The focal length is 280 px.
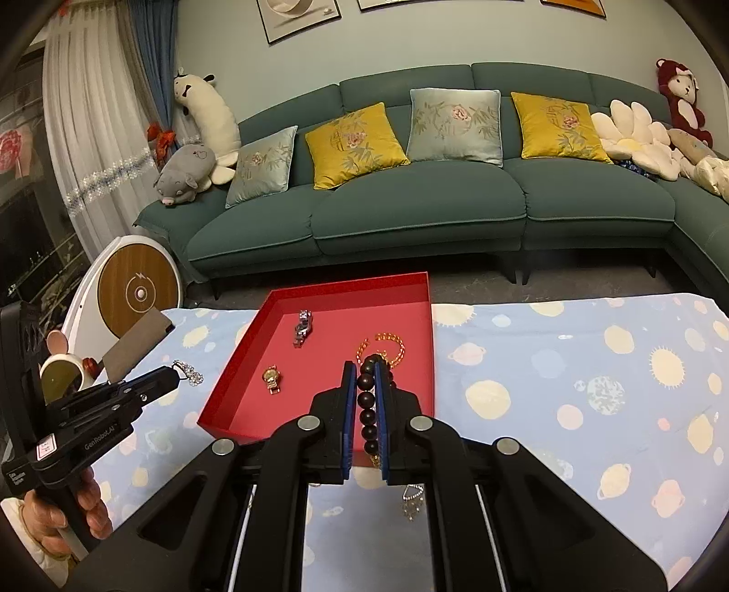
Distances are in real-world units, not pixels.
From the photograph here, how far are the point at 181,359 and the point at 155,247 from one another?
941 mm

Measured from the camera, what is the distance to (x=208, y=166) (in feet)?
3.975

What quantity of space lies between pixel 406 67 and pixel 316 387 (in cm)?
157.3

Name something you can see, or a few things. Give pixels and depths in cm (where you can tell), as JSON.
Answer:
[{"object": "drop earring", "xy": [411, 501], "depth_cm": 18.6}, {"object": "red tray", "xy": [255, 328], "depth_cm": 36.9}, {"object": "dark bead bracelet", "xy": [367, 401]}]

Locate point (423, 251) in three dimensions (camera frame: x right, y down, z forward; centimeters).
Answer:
(19.2, -14.2, 89.0)

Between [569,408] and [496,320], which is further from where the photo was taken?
[496,320]

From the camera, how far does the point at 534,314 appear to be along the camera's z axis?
31.4 cm

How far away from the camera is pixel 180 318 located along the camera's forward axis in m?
0.531

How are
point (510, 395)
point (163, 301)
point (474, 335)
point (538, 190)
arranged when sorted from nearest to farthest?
point (510, 395)
point (474, 335)
point (538, 190)
point (163, 301)

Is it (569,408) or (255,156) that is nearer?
(569,408)

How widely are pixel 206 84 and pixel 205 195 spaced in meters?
0.928

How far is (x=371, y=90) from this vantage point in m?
1.156

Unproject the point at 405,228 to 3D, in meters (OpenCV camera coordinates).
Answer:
(0.122, -0.201, 0.825)

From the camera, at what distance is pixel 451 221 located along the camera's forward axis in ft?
2.559

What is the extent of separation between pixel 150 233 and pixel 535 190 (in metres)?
1.678

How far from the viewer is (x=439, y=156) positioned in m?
1.039

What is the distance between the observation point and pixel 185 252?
1.149 meters

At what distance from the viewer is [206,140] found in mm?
1426
